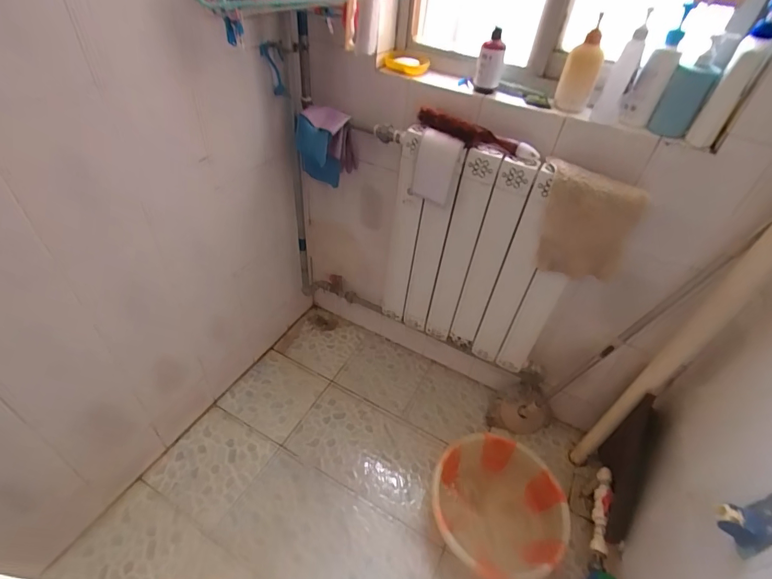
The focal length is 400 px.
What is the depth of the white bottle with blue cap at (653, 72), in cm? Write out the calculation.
Endpoints: (693, 2), (628, 125)
Physical span ≈ 29.4 cm
Apparent span = √((693 − 628)² + (125 − 2)²) = 139 px
Distance = focal length × physical span / apparent span = 400 × 29.4 / 139 = 84.6 cm
